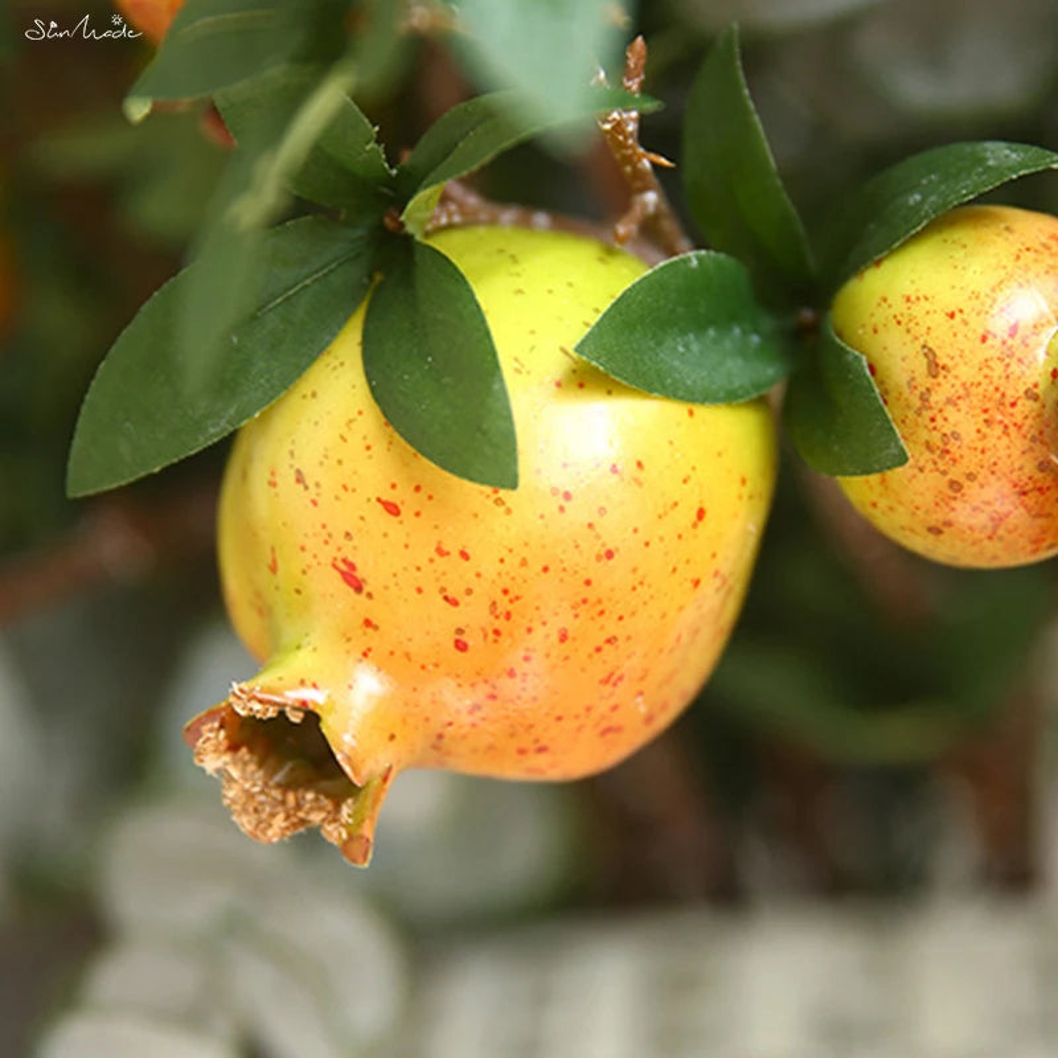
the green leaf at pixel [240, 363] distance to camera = 206mm
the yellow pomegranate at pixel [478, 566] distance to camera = 202mm
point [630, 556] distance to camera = 205mm
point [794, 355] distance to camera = 221mm
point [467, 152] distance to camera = 197mm
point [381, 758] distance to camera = 207mm
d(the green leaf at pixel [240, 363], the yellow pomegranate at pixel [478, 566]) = 32mm
